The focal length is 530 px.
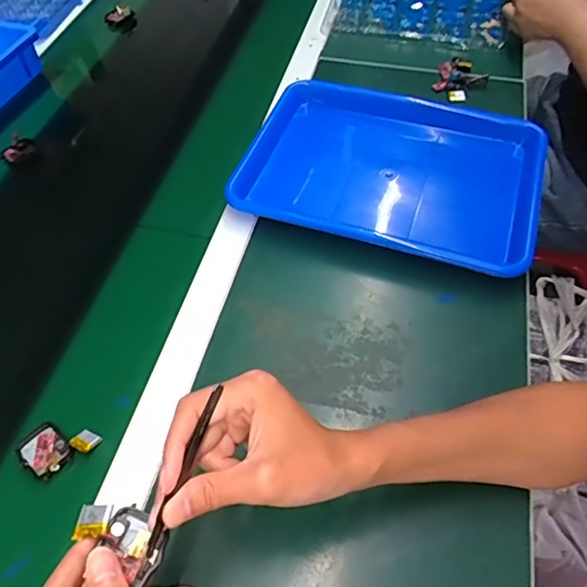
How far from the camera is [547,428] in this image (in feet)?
1.30

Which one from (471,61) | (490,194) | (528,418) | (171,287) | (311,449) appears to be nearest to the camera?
(311,449)

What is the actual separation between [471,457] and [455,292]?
20.1cm

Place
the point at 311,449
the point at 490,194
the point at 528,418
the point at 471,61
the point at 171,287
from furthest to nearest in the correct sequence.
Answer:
the point at 471,61
the point at 490,194
the point at 171,287
the point at 528,418
the point at 311,449

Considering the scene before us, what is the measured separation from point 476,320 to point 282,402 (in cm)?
26.1

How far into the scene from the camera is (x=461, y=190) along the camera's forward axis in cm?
62.5

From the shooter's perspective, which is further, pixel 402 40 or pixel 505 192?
pixel 402 40

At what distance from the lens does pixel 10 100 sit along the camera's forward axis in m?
0.79

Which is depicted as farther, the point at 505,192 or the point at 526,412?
the point at 505,192

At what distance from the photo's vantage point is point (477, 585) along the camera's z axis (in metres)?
0.40

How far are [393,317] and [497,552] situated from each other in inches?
8.56

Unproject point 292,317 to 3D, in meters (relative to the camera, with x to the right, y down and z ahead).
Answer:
(-0.002, 0.024, 0.531)

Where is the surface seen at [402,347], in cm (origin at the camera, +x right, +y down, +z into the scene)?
(10.3, 5.1, 50.9)

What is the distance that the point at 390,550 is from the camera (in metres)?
0.41

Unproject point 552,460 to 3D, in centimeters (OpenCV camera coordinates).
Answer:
(19.2, 12.4, 40.2)

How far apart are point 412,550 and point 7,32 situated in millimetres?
894

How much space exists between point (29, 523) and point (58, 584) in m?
0.16

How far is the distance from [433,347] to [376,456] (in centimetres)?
18.1

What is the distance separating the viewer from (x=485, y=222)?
58.7 centimetres

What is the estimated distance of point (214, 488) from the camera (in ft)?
1.05

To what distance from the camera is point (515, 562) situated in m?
0.40

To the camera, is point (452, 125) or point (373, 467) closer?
point (373, 467)

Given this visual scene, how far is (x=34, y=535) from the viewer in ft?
1.39
